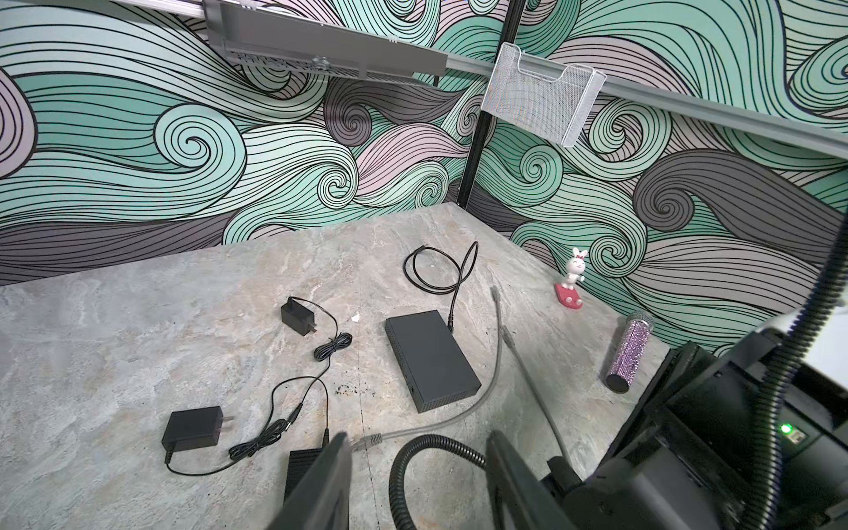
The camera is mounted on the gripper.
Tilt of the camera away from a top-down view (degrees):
56
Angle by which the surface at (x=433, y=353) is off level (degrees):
2
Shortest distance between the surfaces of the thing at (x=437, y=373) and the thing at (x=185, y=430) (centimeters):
23.3
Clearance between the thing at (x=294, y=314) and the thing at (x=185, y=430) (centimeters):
14.8
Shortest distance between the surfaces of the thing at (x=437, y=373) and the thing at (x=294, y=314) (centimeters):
11.6
